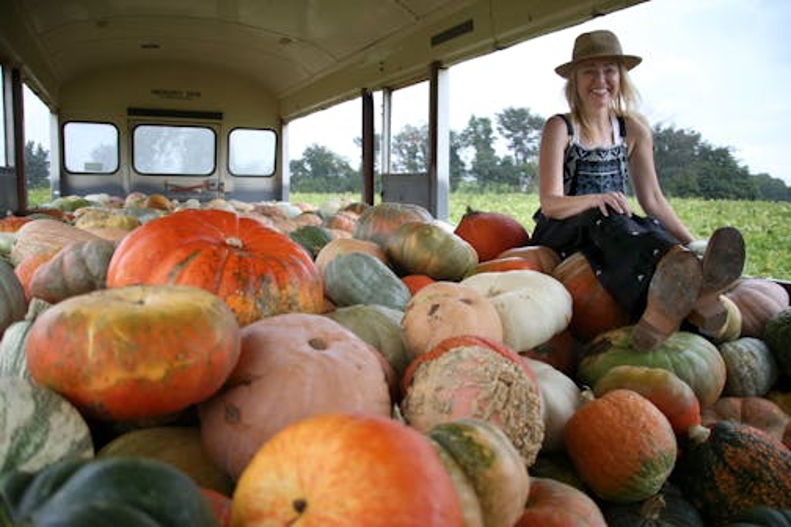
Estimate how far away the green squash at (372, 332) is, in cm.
144.8
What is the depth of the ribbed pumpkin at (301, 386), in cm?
101.5
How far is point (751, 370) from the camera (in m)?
2.080
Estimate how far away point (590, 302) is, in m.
2.174
